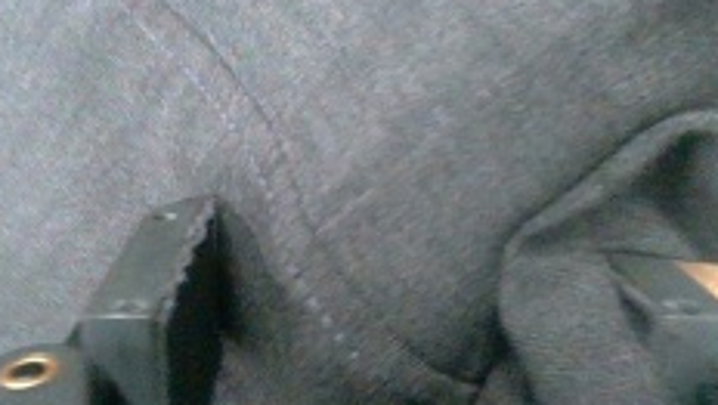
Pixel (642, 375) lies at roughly 7.7 centimetres from the camera.
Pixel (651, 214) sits 9.0 centimetres from the camera.
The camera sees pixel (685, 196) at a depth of 8.9 centimetres.
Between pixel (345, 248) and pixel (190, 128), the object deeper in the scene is pixel (190, 128).
